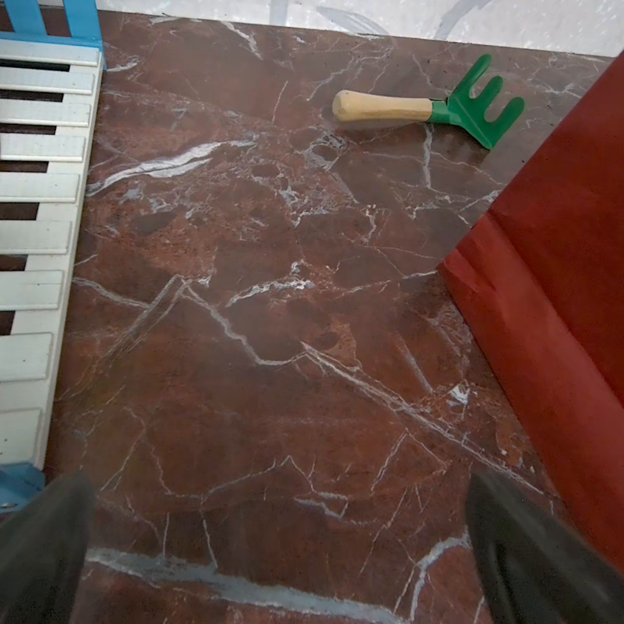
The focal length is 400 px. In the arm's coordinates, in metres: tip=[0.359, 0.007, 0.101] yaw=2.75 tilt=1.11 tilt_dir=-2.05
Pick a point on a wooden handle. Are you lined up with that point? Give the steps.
Wooden handle: pixel (356, 106)
Going straight down, the gripper lands at: (243, 530)
Gap right in the picture: about 0.075 m
Gap up in the picture: about 0.264 m
Picture right, in the arm's axes = (cos(yaw), sin(yaw)) = (cos(2.75), sin(2.75)) = (-0.924, 0.382)
Picture up, in the arm's axes = (-sin(yaw), cos(yaw)) = (-0.382, -0.924)
Move = gap right * picture right + gap up * picture up = 0.075 * (-0.924, 0.382) + 0.264 * (-0.382, -0.924) = (-0.170, -0.215) m
Goal = tip + move = (0.359, 0.007) + (-0.170, -0.215) = (0.189, -0.208) m
Length of the move = sqrt((-0.170)^2 + (-0.215)^2) = 0.274 m
Lined up (within 0.02 m)? 0.274 >= 0.02, so no
